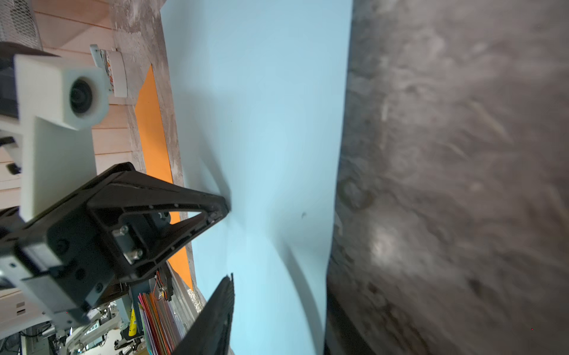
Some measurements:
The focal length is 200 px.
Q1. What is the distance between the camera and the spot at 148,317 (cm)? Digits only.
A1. 68.6

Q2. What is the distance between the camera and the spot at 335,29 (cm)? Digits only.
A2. 6.7

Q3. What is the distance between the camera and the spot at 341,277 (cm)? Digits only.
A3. 8.5

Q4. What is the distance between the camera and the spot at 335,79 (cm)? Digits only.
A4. 7.1

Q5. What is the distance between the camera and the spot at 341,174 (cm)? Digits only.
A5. 7.7

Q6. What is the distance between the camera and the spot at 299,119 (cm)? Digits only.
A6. 8.4

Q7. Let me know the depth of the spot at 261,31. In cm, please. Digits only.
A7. 8.8

